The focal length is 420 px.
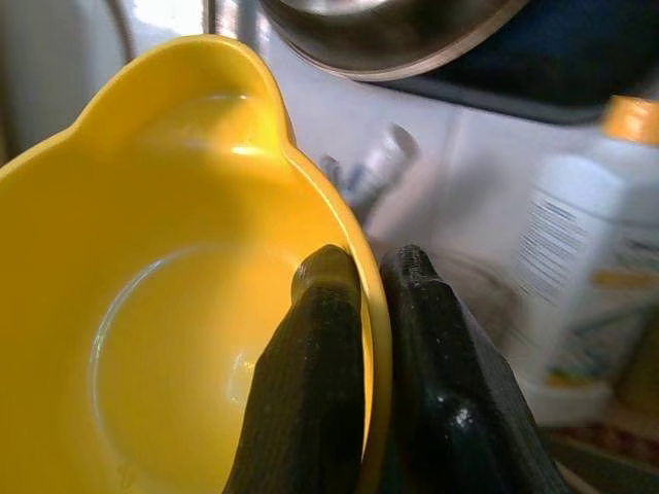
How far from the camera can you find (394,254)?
0.088 meters

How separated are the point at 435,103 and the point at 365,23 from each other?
9.7cm

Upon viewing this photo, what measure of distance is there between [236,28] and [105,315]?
31.8 cm

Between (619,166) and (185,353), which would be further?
(619,166)

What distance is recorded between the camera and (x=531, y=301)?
0.923 feet

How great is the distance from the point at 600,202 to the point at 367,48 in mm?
179

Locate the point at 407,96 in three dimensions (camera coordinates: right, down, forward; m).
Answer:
(0.065, -0.121, 0.343)

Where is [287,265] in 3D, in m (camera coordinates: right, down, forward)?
(-0.013, 0.008, 0.137)

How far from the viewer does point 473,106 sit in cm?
32.7

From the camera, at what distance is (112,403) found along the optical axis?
139 mm

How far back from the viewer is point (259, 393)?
0.059 metres

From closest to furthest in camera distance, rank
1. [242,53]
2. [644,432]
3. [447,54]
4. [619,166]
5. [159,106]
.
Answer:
[242,53] < [159,106] < [619,166] < [447,54] < [644,432]

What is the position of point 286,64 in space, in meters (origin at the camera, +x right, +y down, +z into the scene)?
(-0.037, -0.158, 0.369)

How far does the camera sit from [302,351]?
6.1 cm

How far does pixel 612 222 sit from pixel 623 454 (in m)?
0.184

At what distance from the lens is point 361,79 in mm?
324

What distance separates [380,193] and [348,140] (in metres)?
0.091

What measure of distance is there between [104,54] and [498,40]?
38.5 cm

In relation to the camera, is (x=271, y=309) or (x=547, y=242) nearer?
(x=271, y=309)

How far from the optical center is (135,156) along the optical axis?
13.5 centimetres

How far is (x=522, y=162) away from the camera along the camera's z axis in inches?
13.01

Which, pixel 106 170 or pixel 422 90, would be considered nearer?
pixel 106 170

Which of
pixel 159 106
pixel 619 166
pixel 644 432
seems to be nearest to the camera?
pixel 159 106
